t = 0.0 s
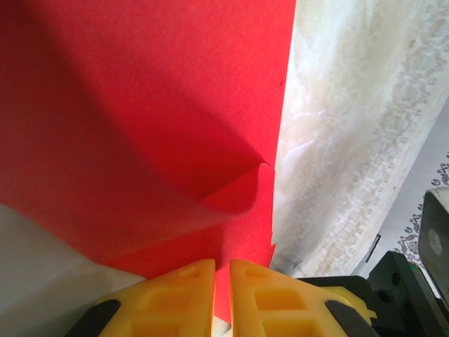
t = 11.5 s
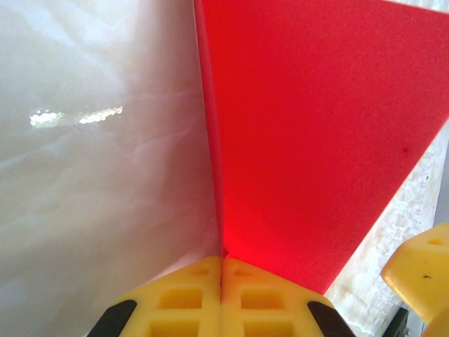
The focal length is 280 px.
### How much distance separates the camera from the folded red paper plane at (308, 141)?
approximately 98 millimetres

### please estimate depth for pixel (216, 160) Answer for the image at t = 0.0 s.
approximately 76 millimetres

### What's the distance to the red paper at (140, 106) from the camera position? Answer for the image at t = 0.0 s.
approximately 54 millimetres

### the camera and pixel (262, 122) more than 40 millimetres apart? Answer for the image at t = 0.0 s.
yes

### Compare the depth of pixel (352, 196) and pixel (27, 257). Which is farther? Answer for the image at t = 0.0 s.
pixel (352, 196)

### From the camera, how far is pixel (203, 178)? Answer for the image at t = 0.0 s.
approximately 75 millimetres

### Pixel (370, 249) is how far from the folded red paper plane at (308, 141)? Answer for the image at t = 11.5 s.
approximately 212 millimetres

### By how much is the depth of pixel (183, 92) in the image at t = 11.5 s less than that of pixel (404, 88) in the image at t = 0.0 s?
107 millimetres

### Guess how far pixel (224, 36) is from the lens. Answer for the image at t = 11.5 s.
approximately 88 millimetres

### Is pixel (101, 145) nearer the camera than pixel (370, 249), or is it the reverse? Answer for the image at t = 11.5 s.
pixel (101, 145)

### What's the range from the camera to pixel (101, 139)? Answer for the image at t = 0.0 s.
approximately 51 millimetres

